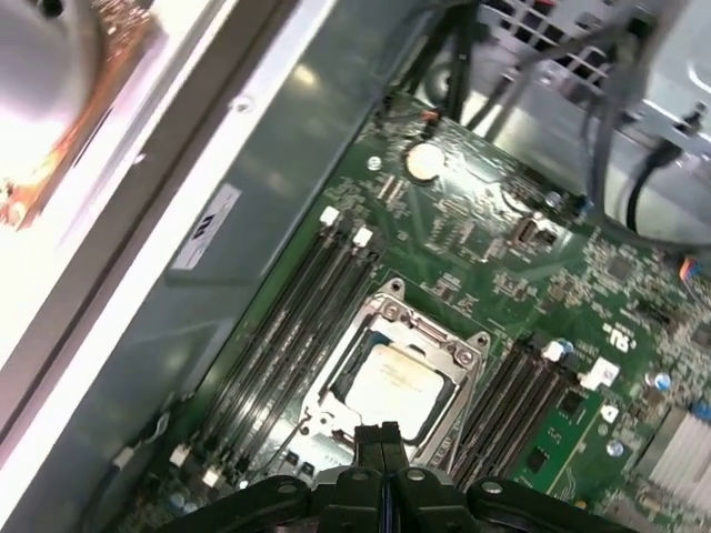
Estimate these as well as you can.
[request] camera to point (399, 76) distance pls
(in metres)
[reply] 0.259 m.
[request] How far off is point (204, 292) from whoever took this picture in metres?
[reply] 0.169 m.
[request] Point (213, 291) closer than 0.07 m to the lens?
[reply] No.
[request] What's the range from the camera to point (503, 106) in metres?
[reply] 0.261 m.
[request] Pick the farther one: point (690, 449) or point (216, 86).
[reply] Point (690, 449).
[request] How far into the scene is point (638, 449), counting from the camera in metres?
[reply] 0.238 m.
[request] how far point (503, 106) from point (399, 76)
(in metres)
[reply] 0.065 m.
